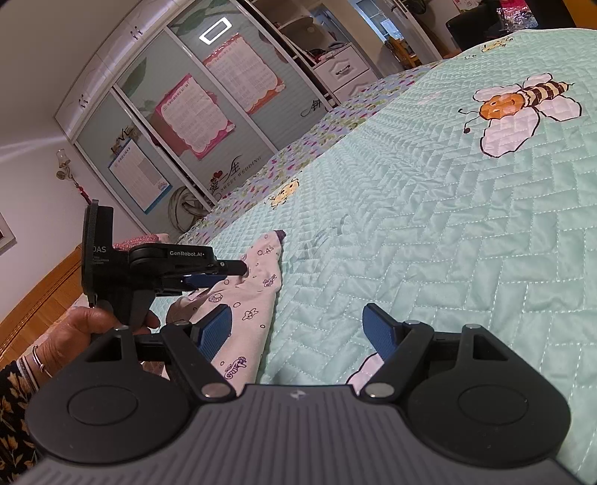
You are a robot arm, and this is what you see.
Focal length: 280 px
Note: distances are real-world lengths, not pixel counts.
the spot at x=344, y=69 distance from the spot at x=256, y=66 = 0.67 m
farther from viewpoint the spot at x=256, y=66 vs the spot at x=432, y=318 = The spot at x=256, y=66
more remote of the spot at x=194, y=448 and the spot at x=344, y=69 = The spot at x=344, y=69
